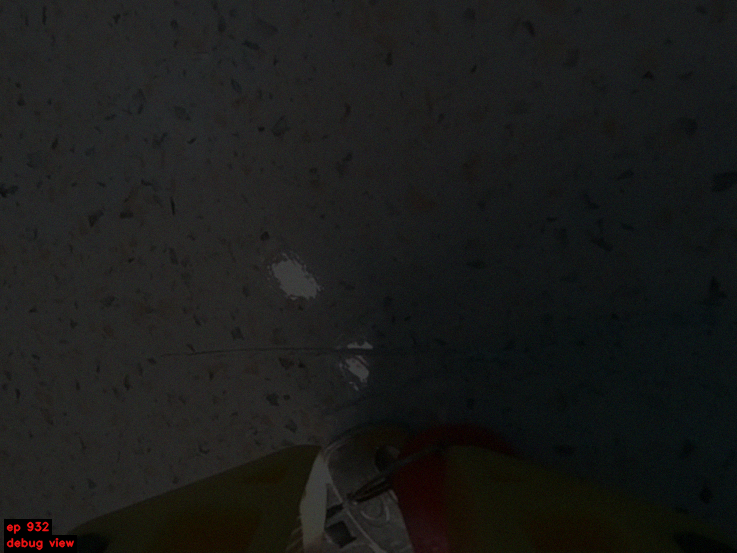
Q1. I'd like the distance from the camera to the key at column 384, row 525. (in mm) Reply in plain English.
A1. Measured from the camera, the key at column 384, row 525 is 107 millimetres away.

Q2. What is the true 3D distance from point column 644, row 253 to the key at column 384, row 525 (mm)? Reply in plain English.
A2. The 3D distance between point column 644, row 253 and the key at column 384, row 525 comes to 65 millimetres.

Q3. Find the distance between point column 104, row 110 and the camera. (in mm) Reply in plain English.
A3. The range from the camera to point column 104, row 110 is 115 millimetres.

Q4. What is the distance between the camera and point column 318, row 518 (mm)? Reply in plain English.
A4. Measured from the camera, point column 318, row 518 is 86 millimetres away.

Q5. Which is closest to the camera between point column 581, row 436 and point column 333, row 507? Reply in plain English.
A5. Comparing point column 581, row 436 with point column 333, row 507, the nearer to the camera is point column 581, row 436.

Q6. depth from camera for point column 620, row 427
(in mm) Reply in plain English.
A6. The photo places point column 620, row 427 at a depth of 87 millimetres.

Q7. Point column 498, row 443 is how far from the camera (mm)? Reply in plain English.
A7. Point column 498, row 443 has a depth from the camera of 93 millimetres.

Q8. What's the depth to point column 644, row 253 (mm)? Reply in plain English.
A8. The photo places point column 644, row 253 at a depth of 82 millimetres.

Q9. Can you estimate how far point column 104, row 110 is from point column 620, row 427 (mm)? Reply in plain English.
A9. Between point column 620, row 427 and point column 104, row 110, the distance is 109 millimetres.

